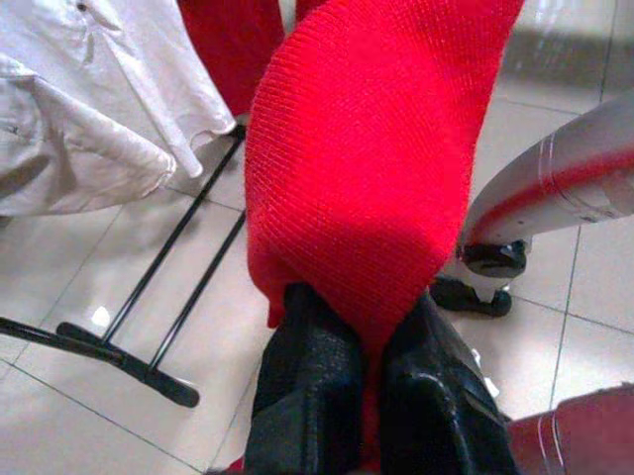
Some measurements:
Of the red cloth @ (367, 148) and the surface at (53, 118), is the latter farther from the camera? yes
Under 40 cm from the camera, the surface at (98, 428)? no
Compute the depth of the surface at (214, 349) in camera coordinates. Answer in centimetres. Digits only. 85.8
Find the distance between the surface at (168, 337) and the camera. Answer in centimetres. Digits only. 87.0
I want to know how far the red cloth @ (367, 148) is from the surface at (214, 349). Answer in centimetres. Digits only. 86.7
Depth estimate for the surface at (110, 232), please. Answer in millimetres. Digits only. 1033
